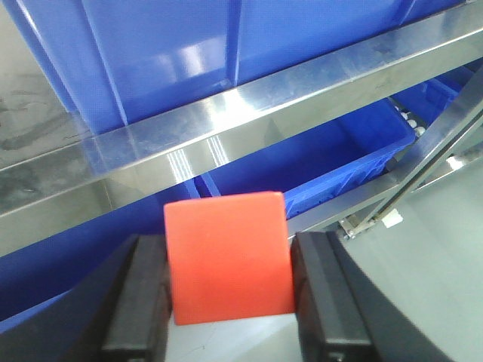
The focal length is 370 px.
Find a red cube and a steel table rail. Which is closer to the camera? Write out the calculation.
Red cube: at (227, 257), depth: about 10.8 cm
Steel table rail: at (227, 124), depth: about 31.1 cm
Compare the depths: 10.8 < 31.1
Closer: red cube
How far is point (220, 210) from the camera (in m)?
0.111
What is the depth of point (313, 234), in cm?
11.0
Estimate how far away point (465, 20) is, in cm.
39.3
